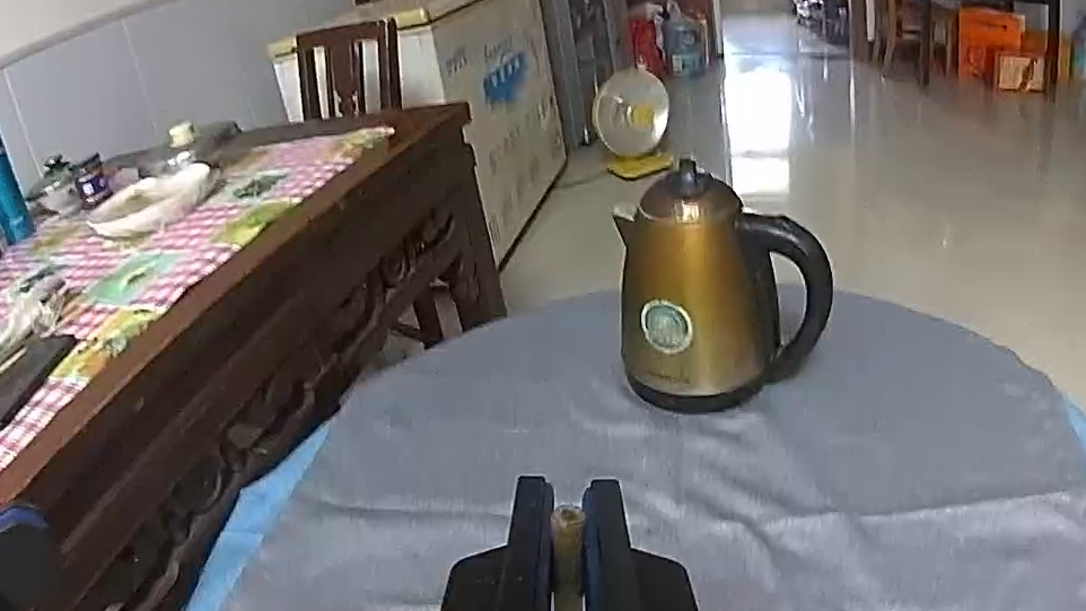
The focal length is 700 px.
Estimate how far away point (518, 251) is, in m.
2.405
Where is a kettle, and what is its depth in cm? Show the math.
Position in the image: (700, 295)
Endpoints: (720, 180), (731, 406)
Apparent size = √((731 − 720)² + (406 − 180)²) = 226 px
True size ≈ 21.9 cm
Depth = focal length × true size / apparent size = 700 × 21.9 / 226 = 67.8 cm
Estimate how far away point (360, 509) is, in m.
0.630
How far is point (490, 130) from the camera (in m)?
2.170
